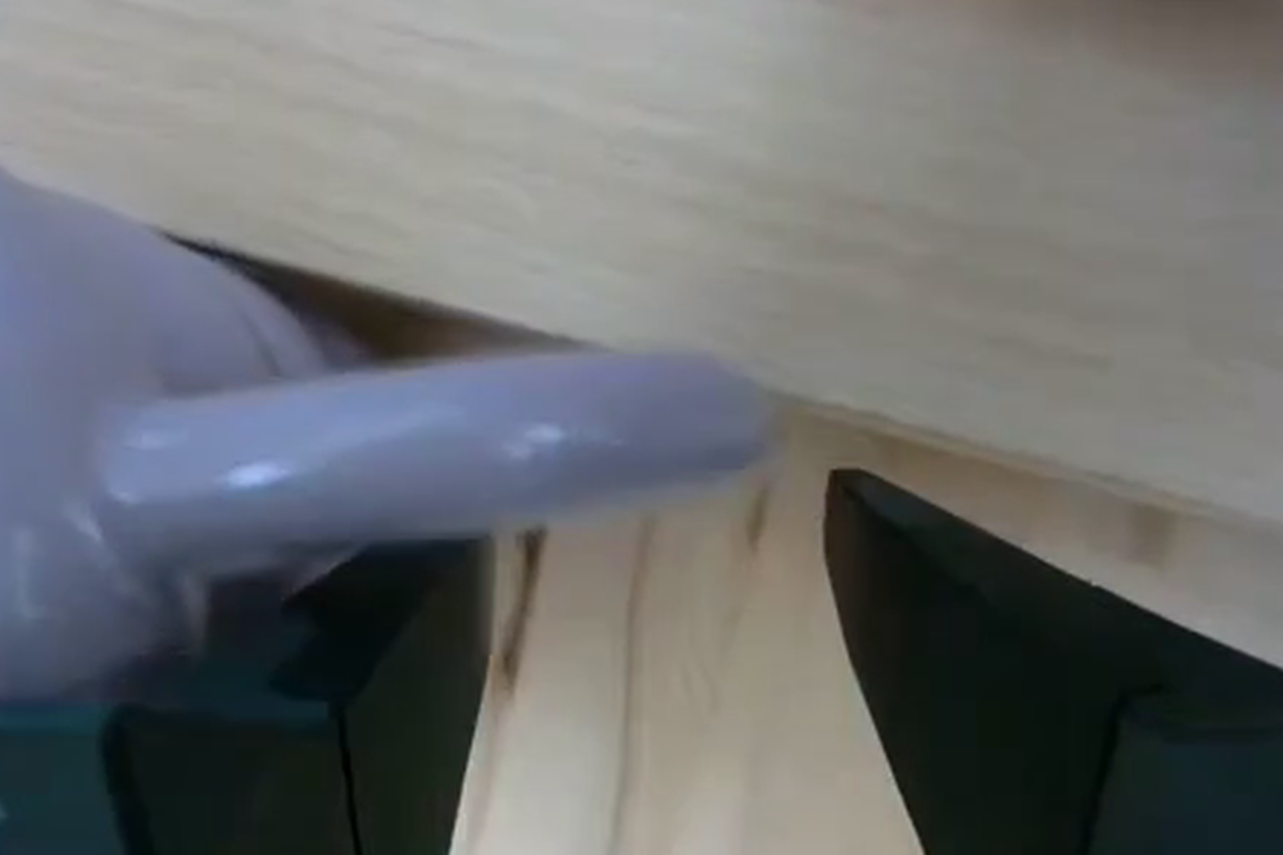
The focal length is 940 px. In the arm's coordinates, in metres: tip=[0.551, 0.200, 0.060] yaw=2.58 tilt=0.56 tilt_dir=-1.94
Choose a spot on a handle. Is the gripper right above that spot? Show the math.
Handle: pixel (259, 476)
Where the gripper would land: (662, 521)
Gap right in the picture ≈ -0.024 m
Gap up in the picture ≈ 0.002 m
Picture right, in the arm's axes = (cos(yaw), sin(yaw)) = (cos(2.58), sin(2.58)) = (-0.846, 0.533)
Picture up, in the arm's axes = (-sin(yaw), cos(yaw)) = (-0.533, -0.846)
Move = gap right · picture right + gap up · picture up = -0.024 · (-0.846, 0.533) + 0.002 · (-0.533, -0.846) = (0.019, -0.014) m
Target = tip + move = (0.551, 0.200) + (0.019, -0.014) = (0.570, 0.186) m
Distance to move = √(0.019² + (-0.014)²) = 0.024 m
Lined up (within 0.02 m)? 0.024 ≥ 0.02, so no
